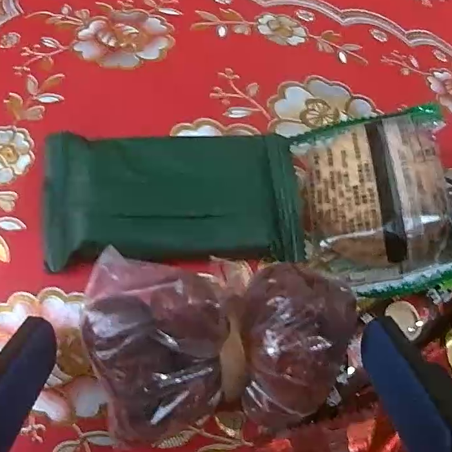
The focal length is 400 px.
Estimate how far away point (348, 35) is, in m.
0.208
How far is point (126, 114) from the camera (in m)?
0.160
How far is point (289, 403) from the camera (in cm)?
9.3
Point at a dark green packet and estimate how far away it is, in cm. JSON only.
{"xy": [149, 197], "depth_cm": 13.5}
